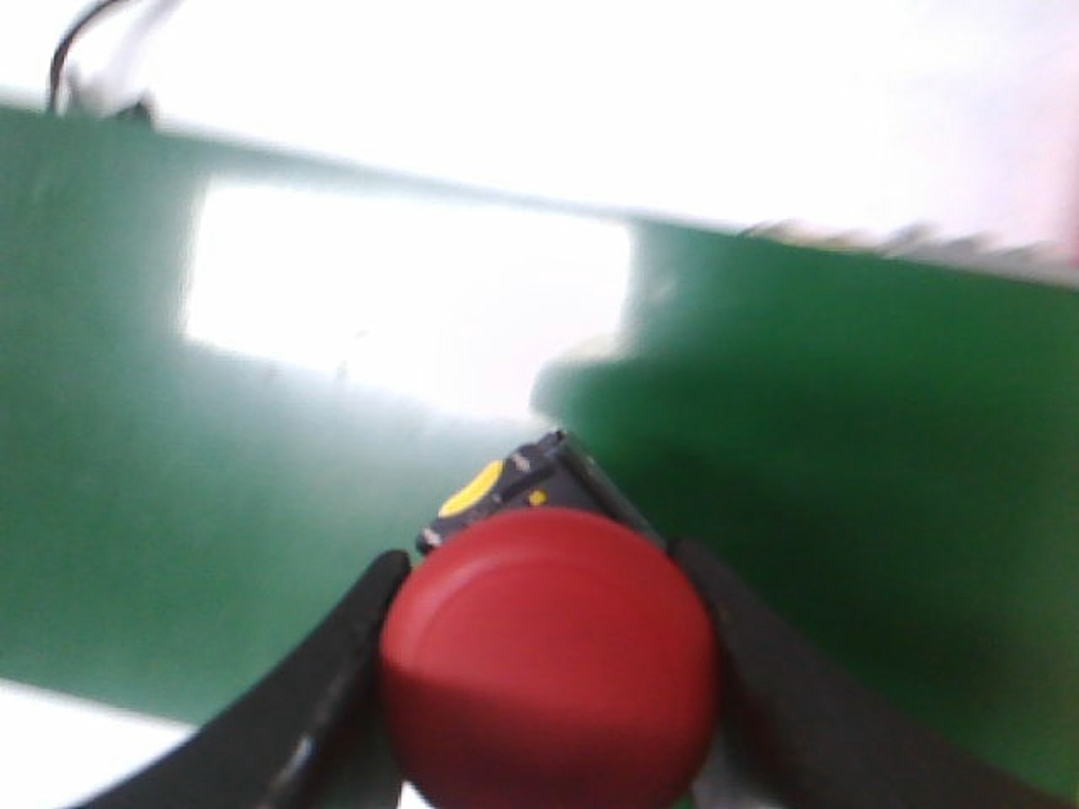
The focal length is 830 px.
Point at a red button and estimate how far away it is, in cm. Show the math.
Location: (548, 659)
Endpoints: (380, 657), (717, 657)
Apparent size = 717 - 380 = 337 px
Actual size ~ 3.5 cm
Distance = focal length * actual size / apparent size = 830 * 3.5 / 337 = 8.6 cm
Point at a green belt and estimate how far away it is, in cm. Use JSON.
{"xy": [255, 508], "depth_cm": 21.5}
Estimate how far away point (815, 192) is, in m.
0.272
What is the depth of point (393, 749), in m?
0.087
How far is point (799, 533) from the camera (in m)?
0.203
